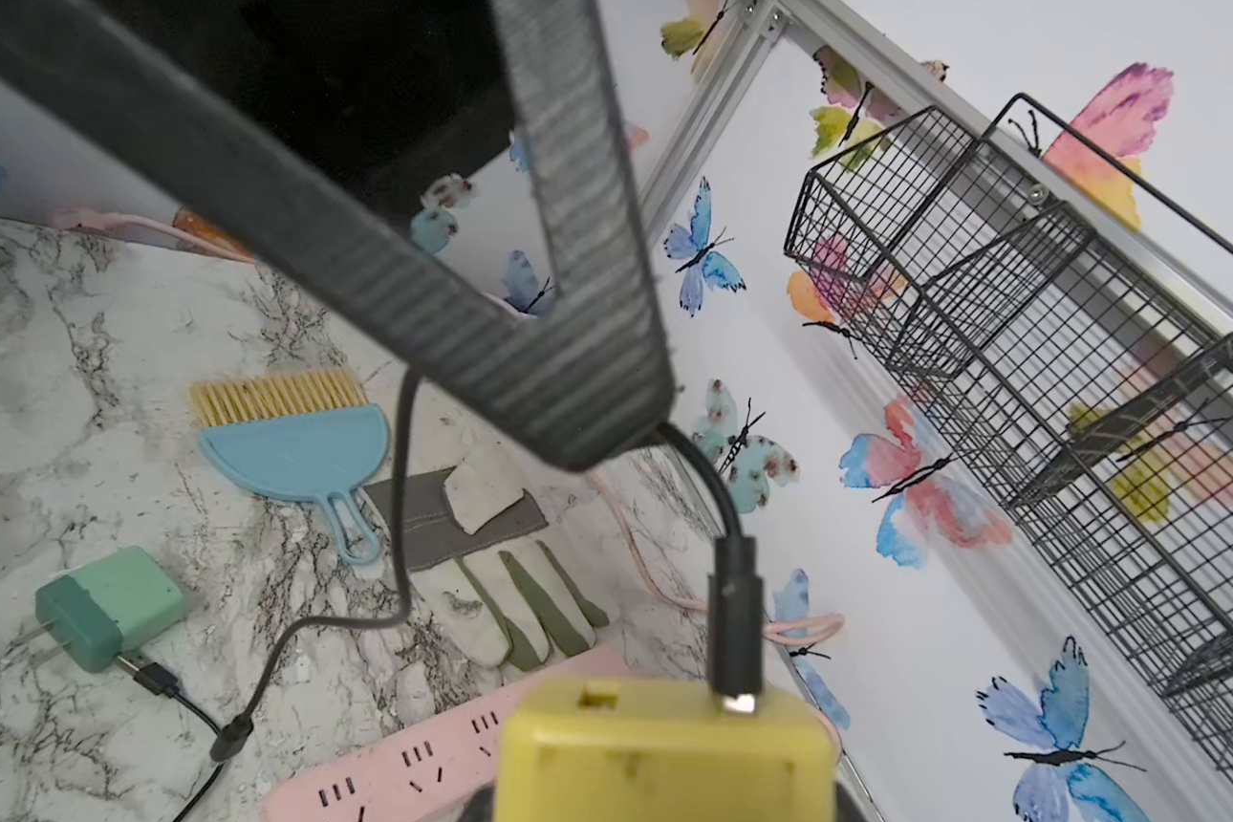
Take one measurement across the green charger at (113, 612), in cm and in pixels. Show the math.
Physical size ≈ 4.5 cm
Edge pixels: (85, 566), (136, 649)
Size in the image = √((136 - 85)² + (649 - 566)²) = 97 px
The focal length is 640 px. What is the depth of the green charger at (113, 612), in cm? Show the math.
Distance from the camera = focal length × physical size / size in the image = 640 × 4.5 / 97 = 29.7 cm
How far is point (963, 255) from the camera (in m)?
0.49
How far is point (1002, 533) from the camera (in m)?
0.50
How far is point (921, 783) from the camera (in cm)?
53.6
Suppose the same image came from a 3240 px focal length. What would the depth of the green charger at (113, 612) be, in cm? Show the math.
Distance from the camera = focal length × physical size / size in the image = 3240 × 4.5 / 97 = 150.3 cm
